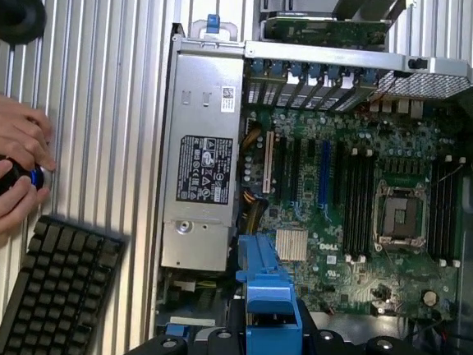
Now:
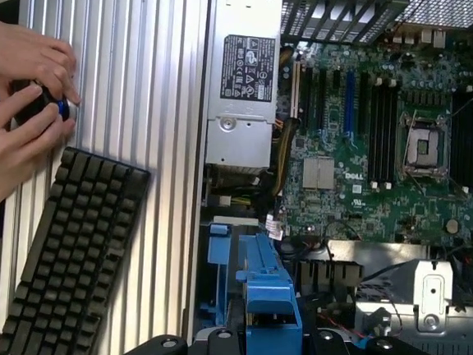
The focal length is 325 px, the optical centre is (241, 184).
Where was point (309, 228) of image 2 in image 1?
hidden
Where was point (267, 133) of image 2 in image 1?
[223, 236]
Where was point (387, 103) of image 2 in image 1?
[363, 172]
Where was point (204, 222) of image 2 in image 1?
[161, 322]
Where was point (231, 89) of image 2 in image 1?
[187, 192]
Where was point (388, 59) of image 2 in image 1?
[366, 126]
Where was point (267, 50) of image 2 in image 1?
[224, 151]
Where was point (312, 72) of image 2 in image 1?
[286, 141]
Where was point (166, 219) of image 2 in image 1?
[139, 287]
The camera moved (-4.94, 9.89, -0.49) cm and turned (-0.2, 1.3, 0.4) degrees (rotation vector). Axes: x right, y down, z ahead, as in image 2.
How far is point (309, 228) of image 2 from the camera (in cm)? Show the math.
In image 1: hidden, so can't triangulate
Depth by eye ~ 46.0 cm
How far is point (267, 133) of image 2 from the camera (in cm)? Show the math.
In image 1: (223, 236)
Lens distortion: small
Without the rotation = (223, 236) rotated by (0.2, -1.3, -0.4) degrees = (216, 235)
Shift in y = 235 - 133 = 102 px
Pixels from centre = 235 - 184 = 51 px
Depth = (focal length * move down - pixels from centre * move ahead) / shift = (325 * 9.89 - 51 * (-0.49)) / 102 = (3214.25 - (-24.99)) / 102 = 3239.24 / 102 = 31.8 cm
